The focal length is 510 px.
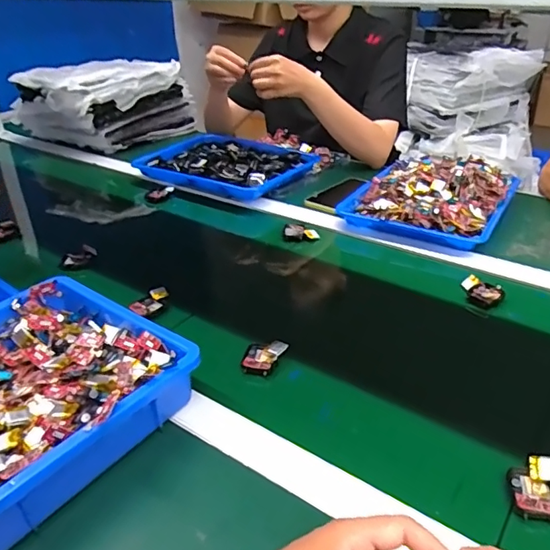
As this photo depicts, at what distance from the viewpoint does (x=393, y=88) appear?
3.494ft

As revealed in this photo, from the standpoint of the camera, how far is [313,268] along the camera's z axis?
1.354m

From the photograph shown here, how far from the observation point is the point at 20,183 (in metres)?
1.370

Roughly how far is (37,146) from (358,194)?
2.758ft

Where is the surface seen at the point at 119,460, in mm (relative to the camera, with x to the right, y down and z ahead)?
(-136, 163, 464)

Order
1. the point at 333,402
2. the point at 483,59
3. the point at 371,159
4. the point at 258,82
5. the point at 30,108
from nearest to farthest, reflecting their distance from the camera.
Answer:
the point at 333,402 < the point at 258,82 < the point at 371,159 < the point at 30,108 < the point at 483,59

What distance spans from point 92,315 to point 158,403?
0.166 meters

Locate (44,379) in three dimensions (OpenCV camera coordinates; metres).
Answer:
(-0.210, 0.095, 0.485)

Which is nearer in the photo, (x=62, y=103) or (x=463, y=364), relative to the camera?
(x=62, y=103)

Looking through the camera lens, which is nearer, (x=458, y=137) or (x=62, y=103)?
(x=62, y=103)

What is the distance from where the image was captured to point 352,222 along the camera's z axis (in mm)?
822

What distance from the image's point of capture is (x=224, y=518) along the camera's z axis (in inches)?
16.35

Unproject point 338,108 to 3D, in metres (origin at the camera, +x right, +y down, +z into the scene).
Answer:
(0.126, -0.326, 0.994)

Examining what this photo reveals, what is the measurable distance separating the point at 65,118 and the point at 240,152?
0.437m

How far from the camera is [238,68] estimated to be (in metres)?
0.961

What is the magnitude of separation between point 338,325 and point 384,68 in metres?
0.672

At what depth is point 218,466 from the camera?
17.59 inches

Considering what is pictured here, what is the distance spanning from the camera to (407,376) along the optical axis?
1.326 m

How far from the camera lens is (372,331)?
1.363 meters

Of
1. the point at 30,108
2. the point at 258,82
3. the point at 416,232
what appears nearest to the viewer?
the point at 416,232

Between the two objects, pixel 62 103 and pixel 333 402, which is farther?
pixel 62 103

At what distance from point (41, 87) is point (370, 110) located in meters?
0.699

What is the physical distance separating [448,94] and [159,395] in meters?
1.316
